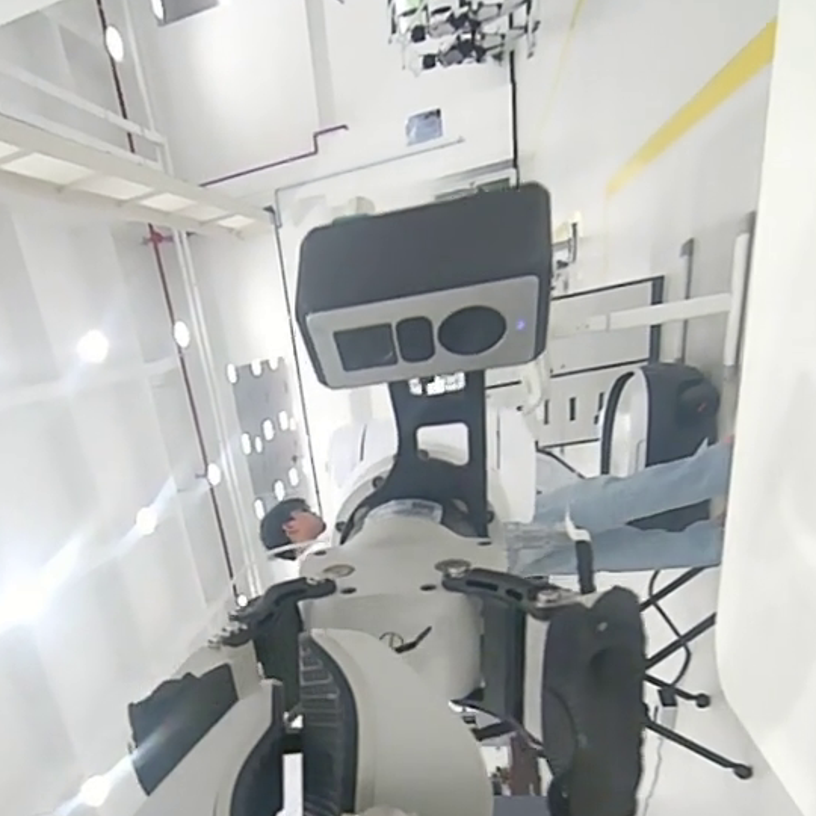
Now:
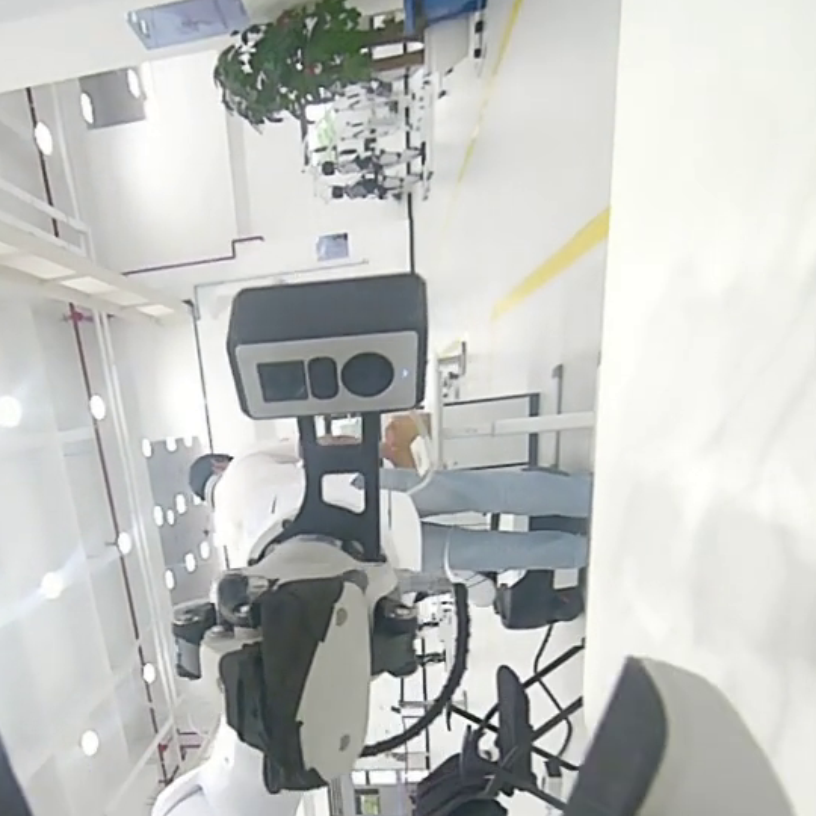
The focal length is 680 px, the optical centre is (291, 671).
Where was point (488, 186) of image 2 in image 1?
[609, 28]
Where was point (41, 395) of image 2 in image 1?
[126, 326]
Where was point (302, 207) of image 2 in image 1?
[390, 84]
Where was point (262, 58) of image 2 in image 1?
out of view
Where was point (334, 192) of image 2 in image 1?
[425, 62]
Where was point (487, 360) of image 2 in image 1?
[602, 242]
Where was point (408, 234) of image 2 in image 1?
[511, 102]
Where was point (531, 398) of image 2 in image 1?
[653, 282]
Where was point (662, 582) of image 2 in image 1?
out of view
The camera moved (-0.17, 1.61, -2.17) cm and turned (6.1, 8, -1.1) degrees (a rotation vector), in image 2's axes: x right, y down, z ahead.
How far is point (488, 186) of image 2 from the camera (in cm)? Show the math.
Match in image 1: (609, 28)
Lens distortion: small
Without the rotation = (609, 28) rotated by (-6.1, -8, 1.1) degrees = (488, 185)
Parallax in y = 185 − 186 = -1 px, too small to triangulate
Depth ≈ 405.5 cm
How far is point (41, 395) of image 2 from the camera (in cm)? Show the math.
Match in image 1: (126, 326)
Lens distortion: small
Without the rotation = (126, 326) rotated by (-6.1, -8, 1.1) degrees = (38, 396)
Parallax in x = 38 − 41 = -3 px, too small to triangulate
Depth ≈ 634.0 cm
